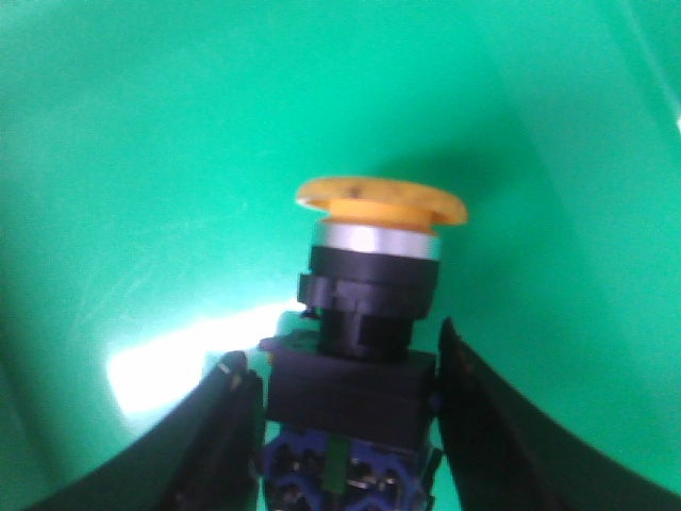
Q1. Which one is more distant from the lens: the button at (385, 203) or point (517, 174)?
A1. point (517, 174)

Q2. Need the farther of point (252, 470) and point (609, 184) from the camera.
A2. point (609, 184)

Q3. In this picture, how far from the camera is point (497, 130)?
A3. around 5.9 in

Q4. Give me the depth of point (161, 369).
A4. around 6.1 in

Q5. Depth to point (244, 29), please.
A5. around 6.0 in

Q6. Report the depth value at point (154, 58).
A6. around 6.0 in

